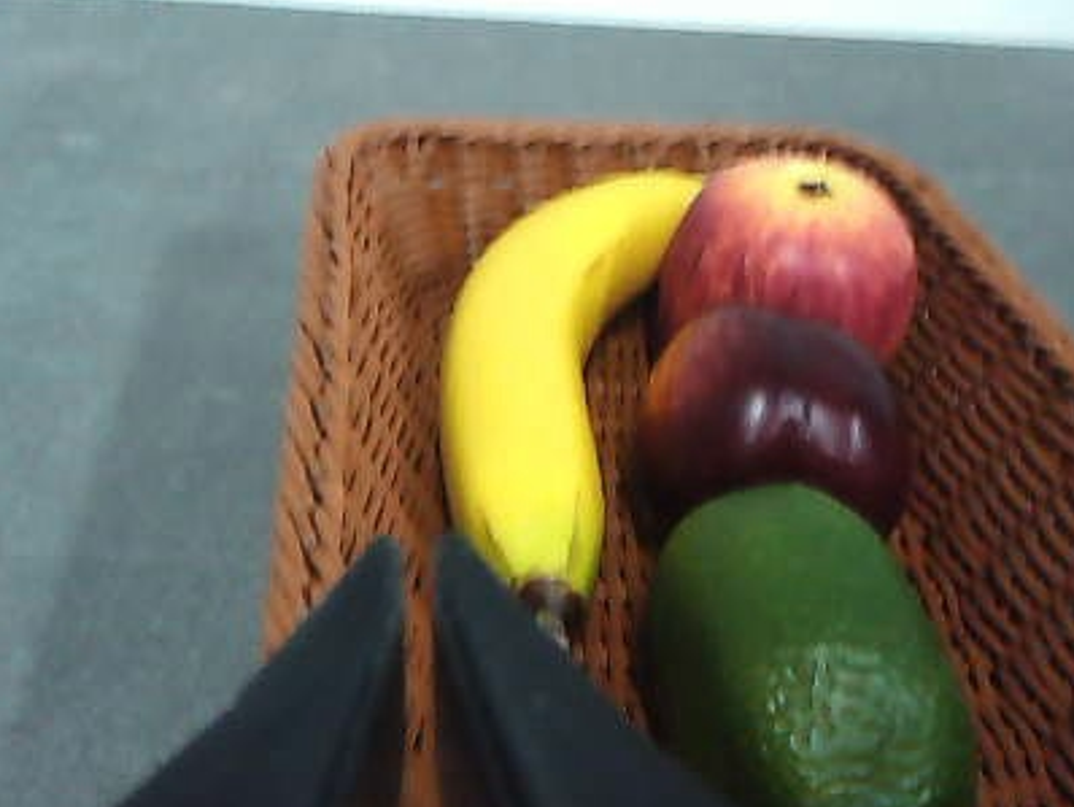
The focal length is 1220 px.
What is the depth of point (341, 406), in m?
0.274
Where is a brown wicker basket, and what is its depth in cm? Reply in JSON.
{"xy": [1048, 411], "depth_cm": 29.9}
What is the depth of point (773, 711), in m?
0.215
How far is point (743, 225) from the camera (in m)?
0.337
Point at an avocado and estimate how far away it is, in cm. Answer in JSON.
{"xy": [810, 676], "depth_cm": 21.6}
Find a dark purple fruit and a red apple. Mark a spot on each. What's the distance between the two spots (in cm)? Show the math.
Dark purple fruit: at (775, 406), depth ≈ 28.1 cm
Red apple: at (792, 249), depth ≈ 32.8 cm
Difference across the image ≈ 4.1 cm
Depth difference = 32.8 − 28.1 = 4.7 cm
Straight-line distance = √(difference across the image² + depth difference²) = √(4.1² + 4.7²) = 6.2 cm
